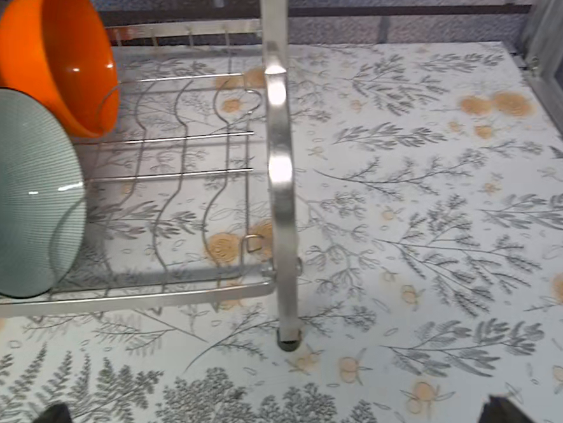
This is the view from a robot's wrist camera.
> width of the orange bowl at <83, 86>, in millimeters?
105mm, roughly.
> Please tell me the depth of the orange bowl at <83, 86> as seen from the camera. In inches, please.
Roughly 14.2in.
